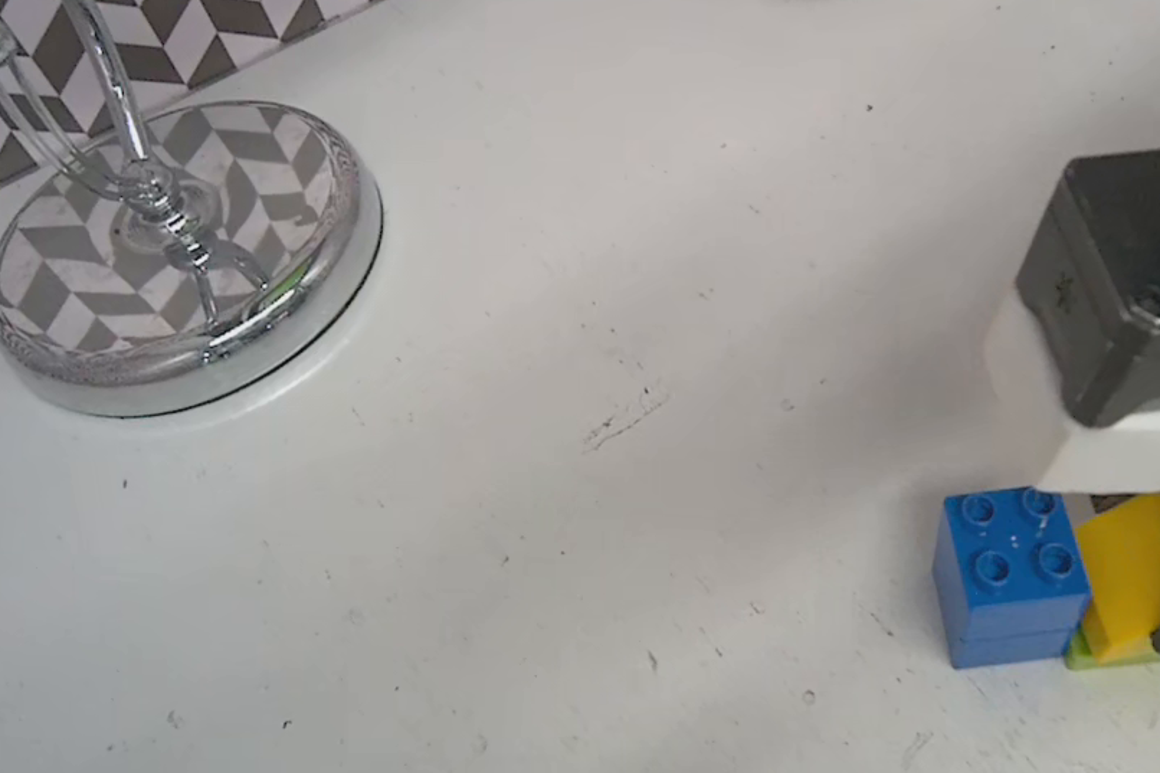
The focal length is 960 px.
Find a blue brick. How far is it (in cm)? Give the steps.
Position in the image: (1012, 567)
Opposite edges: (936, 584), (1082, 567)
Apparent span = √((1082 - 936)² + (584 - 567)²) = 147 px
Physical span ≈ 3.6 cm
Depth = focal length · physical span / apparent span = 960 · 3.6 / 147 = 23.5 cm
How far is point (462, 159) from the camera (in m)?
0.40
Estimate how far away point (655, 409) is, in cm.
32.2
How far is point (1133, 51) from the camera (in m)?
0.41
